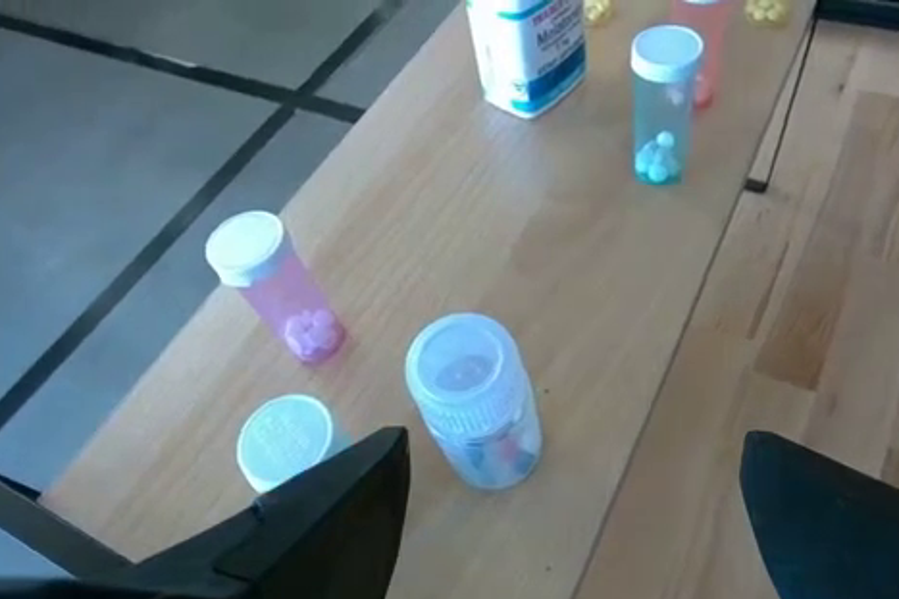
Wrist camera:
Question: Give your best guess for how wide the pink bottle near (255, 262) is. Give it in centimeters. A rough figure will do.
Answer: Close to 2 centimeters.

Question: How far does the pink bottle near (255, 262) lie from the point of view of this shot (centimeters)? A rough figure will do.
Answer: I'd estimate 20 centimeters.

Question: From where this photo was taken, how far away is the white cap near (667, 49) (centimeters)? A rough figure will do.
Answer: Its depth is about 24 centimeters.

